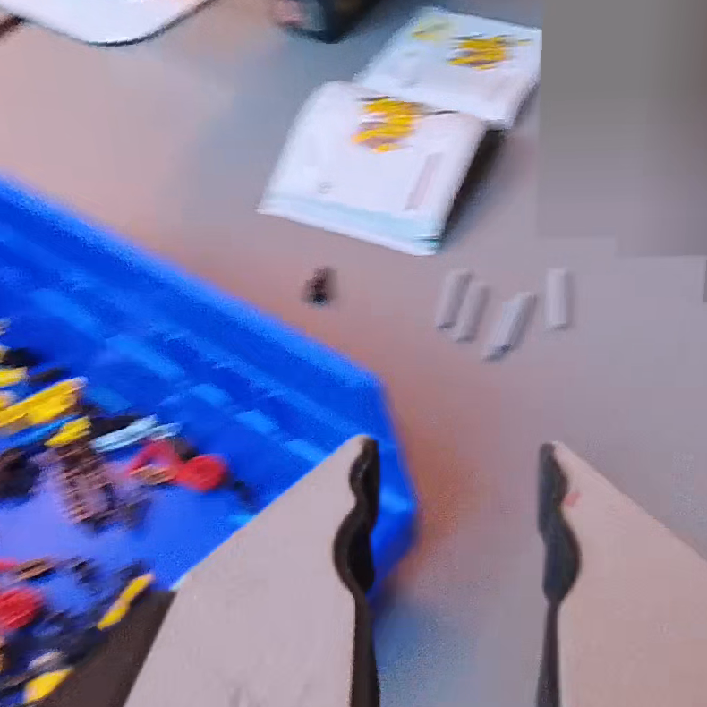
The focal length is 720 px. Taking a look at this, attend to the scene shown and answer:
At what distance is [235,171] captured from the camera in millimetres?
475

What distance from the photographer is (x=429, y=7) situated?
0.579 m

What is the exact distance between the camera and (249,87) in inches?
21.02

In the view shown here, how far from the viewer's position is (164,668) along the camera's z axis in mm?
80

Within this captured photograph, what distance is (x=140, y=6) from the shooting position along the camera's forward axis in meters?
0.611
